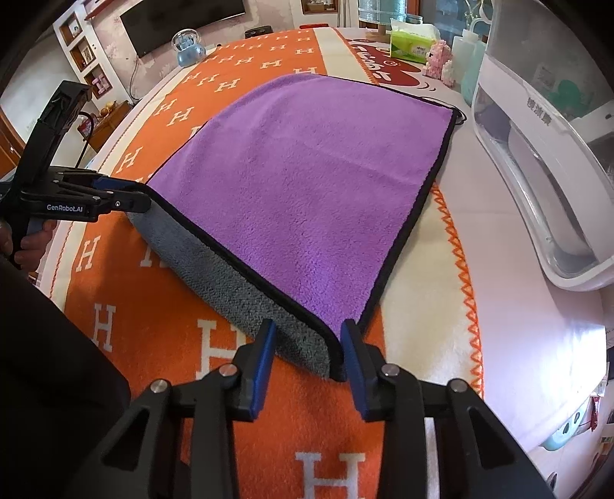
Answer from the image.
### Is the distance from the camera to pixel (471, 185) greater than the distance to pixel (432, 263)?
Yes.

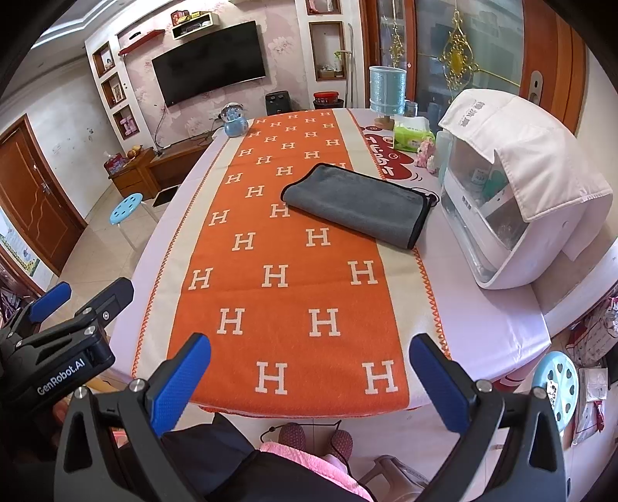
### Is the distance from the camera to the blue cylinder near (386, 93) greater than the distance to the snow globe near (235, 121)?
No.

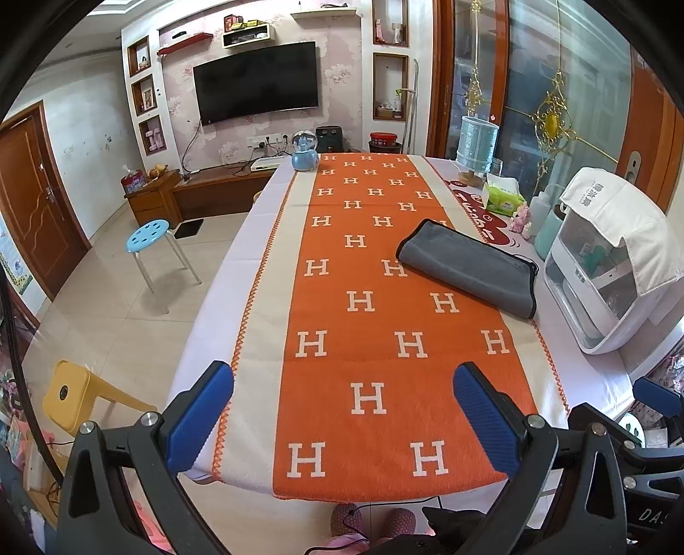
### Is the distance from the camera to the grey towel near (468, 267) greater than the distance to the orange H-patterned runner near (372, 325)?
Yes.

